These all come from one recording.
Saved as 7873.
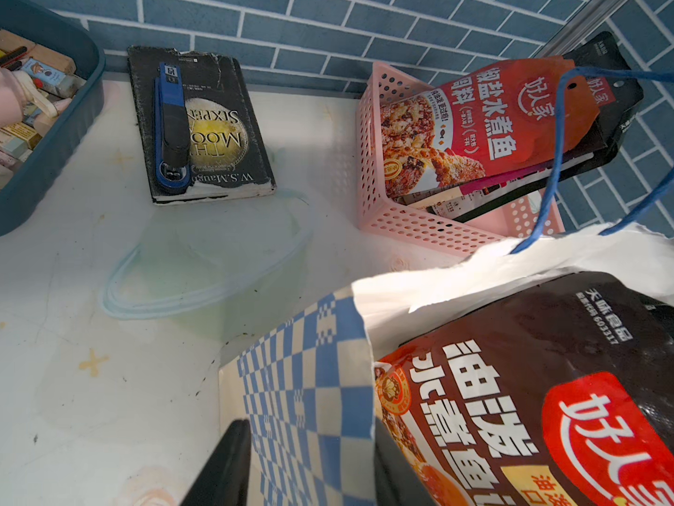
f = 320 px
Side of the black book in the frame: left.
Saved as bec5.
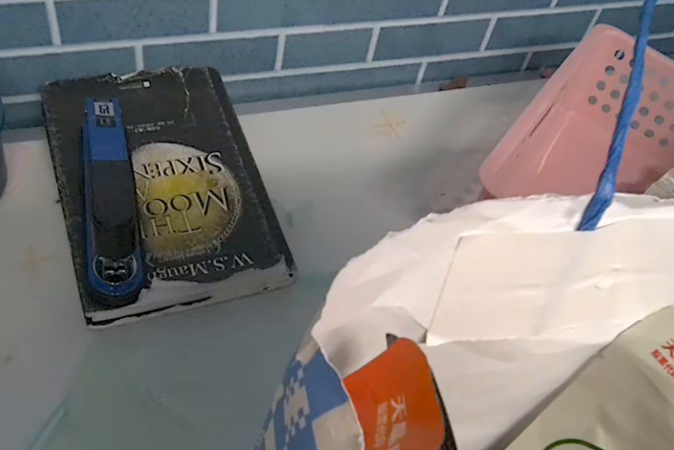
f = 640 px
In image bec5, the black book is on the left.
